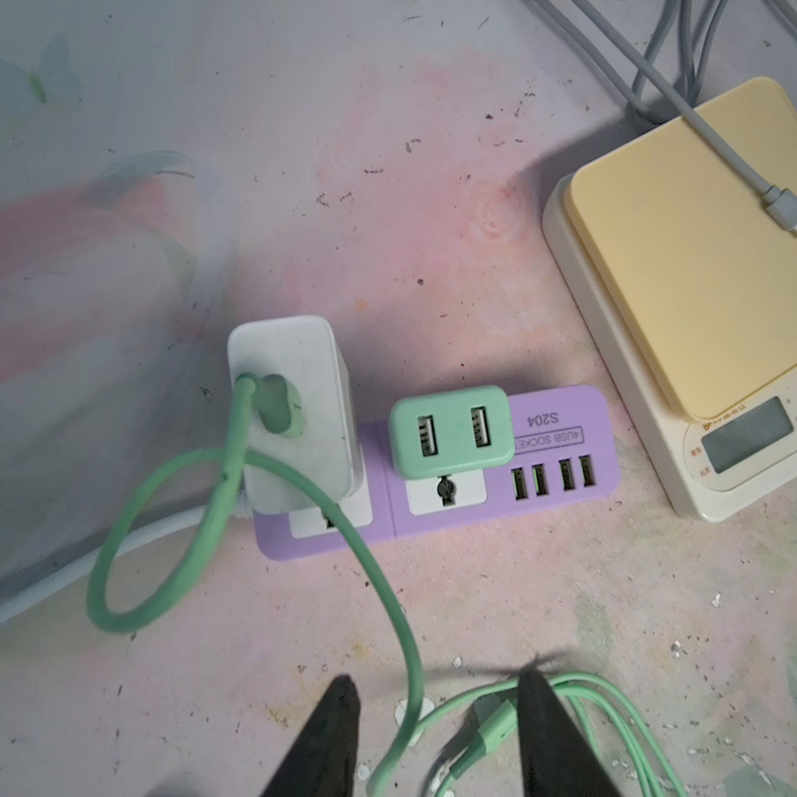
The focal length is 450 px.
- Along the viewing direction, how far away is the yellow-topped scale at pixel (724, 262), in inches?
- 8.1 in
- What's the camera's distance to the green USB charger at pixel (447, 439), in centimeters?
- 14.7 cm
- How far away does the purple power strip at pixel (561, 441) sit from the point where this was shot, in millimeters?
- 196 mm
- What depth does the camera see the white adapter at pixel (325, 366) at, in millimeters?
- 132 mm
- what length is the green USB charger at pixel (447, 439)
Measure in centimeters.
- 4.0 cm
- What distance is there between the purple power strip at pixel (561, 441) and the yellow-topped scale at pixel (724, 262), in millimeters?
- 111 mm
